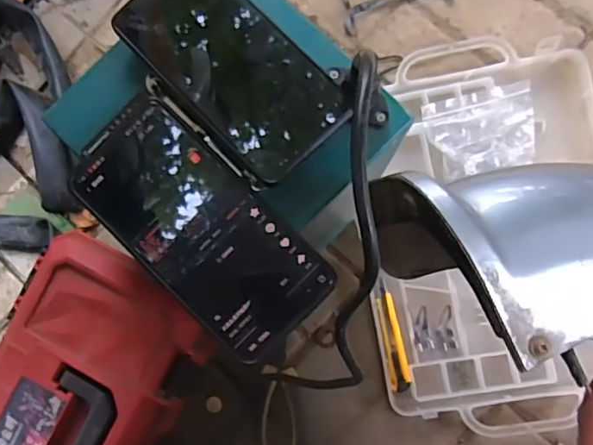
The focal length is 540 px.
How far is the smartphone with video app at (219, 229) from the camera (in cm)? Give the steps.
Edge pixels: (101, 133), (299, 325)
True size ≈ 16.9 cm
Apparent size = √((299 − 101)² + (325 − 133)²) = 276 px
Distance = focal length × true size ÷ apparent size = 540 × 16.9 ÷ 276 = 33.1 cm
